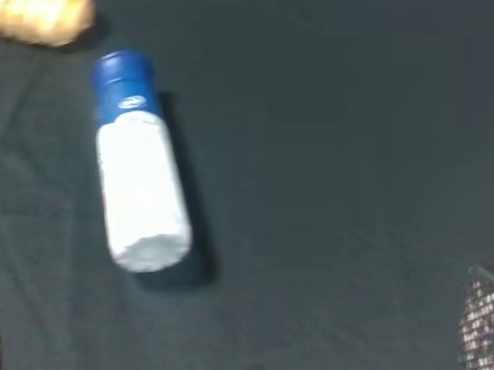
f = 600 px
object width the bottle at column 147, row 226 = 51 millimetres.
the bottle at column 147, row 226 distance from lens = 354 millimetres.
